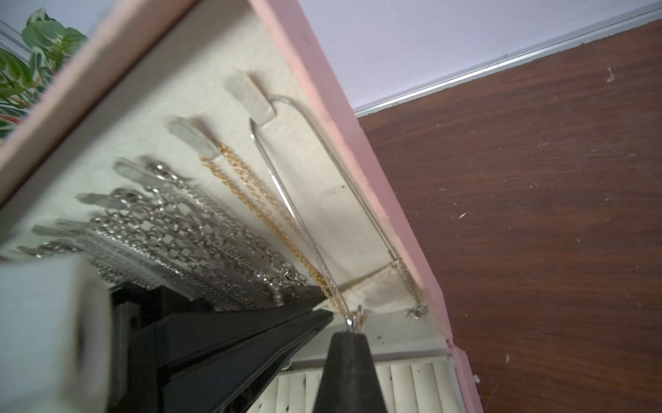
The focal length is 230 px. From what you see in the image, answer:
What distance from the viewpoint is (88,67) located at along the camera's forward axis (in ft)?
0.18

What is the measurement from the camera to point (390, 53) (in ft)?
1.17

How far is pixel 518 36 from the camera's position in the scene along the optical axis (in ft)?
0.99

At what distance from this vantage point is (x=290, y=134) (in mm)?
85

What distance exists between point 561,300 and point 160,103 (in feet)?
0.88

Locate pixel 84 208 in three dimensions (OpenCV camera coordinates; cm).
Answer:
(-11.5, 0.0, 10.4)

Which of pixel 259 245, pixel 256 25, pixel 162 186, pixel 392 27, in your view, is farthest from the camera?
pixel 392 27

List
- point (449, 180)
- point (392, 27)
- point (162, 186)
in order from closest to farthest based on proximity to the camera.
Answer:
point (162, 186), point (449, 180), point (392, 27)

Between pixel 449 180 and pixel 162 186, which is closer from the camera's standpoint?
pixel 162 186

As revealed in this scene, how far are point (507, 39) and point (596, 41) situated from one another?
3.52 inches

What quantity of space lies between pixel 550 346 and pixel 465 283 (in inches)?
2.57

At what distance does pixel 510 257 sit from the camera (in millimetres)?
205

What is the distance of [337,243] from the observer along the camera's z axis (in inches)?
4.88

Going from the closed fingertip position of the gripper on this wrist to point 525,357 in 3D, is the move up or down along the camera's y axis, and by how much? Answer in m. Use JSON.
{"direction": "down", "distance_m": 0.053}

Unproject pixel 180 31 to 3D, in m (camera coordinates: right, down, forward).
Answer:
(-0.043, -0.045, 0.063)

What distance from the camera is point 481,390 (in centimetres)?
17.4

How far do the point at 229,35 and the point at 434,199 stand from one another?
24.9 centimetres

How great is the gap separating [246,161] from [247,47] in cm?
3.8

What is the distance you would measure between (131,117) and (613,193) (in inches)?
12.64

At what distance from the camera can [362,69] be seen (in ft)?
1.27

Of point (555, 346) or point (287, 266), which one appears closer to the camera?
point (287, 266)

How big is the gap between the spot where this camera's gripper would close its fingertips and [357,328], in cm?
3.3

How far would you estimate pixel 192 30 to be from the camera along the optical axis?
2.47 inches

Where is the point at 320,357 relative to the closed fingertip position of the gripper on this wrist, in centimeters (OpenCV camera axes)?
(-1.5, 5.5, 7.9)

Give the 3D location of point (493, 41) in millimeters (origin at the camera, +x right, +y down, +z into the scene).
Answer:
(207, -210, 312)

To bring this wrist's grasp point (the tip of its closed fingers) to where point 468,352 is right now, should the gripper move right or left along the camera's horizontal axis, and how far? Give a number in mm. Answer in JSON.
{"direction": "right", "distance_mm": 104}
